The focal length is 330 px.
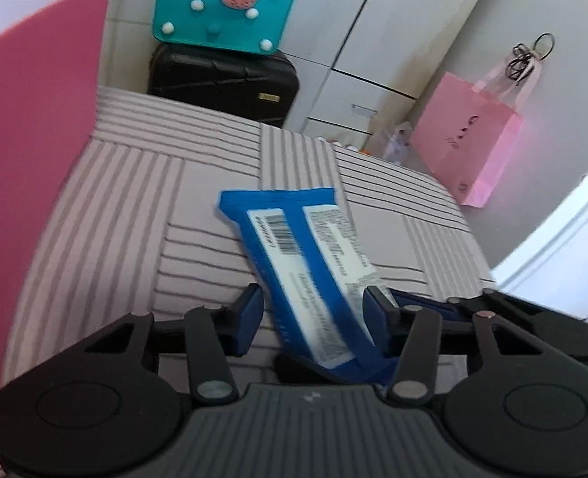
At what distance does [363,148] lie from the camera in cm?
115.5

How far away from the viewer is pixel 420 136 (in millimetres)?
889

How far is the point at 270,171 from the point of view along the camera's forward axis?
245mm

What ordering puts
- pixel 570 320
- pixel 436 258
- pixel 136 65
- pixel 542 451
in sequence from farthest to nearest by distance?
pixel 136 65 → pixel 436 258 → pixel 570 320 → pixel 542 451

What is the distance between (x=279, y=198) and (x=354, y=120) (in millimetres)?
979

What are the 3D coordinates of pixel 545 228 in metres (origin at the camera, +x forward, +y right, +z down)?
(0.582, 0.552, -0.014)

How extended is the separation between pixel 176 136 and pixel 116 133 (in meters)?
0.05

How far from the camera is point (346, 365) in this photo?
151mm

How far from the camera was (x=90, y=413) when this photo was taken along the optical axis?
0.153ft

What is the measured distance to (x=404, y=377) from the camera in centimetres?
6.5

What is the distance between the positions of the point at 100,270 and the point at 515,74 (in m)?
0.89

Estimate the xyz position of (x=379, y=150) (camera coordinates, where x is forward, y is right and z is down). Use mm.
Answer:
(1088, 290, -300)

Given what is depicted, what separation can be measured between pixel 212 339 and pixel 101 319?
0.08m

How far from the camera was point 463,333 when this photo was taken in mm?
91

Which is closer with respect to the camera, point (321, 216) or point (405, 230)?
point (321, 216)

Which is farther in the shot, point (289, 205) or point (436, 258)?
point (436, 258)

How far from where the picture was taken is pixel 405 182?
31.7 cm
